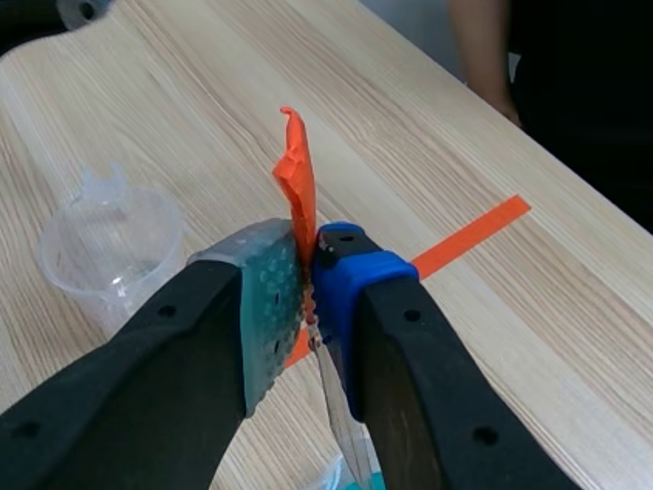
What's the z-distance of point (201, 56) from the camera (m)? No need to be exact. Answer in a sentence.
Measured from the camera, point (201, 56) is 0.66 m away.
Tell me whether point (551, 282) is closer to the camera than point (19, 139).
Yes.
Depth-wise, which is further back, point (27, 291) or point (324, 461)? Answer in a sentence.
In terms of distance to the camera, between point (27, 291) and point (324, 461) the larger belongs to point (27, 291).
